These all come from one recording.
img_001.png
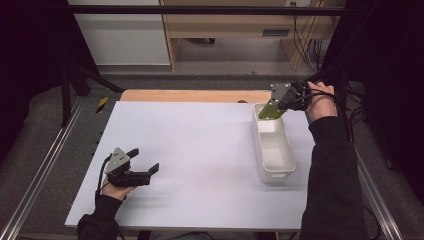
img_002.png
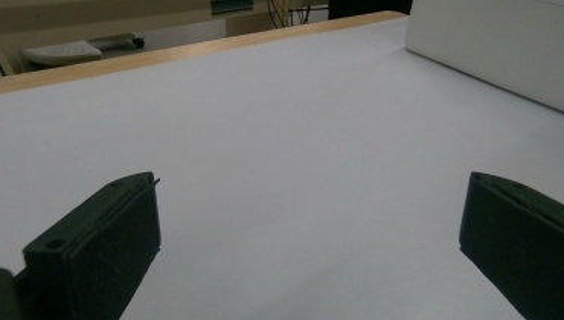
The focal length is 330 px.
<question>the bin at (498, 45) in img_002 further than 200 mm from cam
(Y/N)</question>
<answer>Y</answer>
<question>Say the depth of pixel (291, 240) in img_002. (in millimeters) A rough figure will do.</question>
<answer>194 mm</answer>
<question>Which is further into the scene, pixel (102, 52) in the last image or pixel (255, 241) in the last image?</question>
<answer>Pixel (102, 52) in the last image</answer>
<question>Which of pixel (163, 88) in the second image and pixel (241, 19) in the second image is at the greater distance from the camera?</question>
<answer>Pixel (241, 19) in the second image</answer>
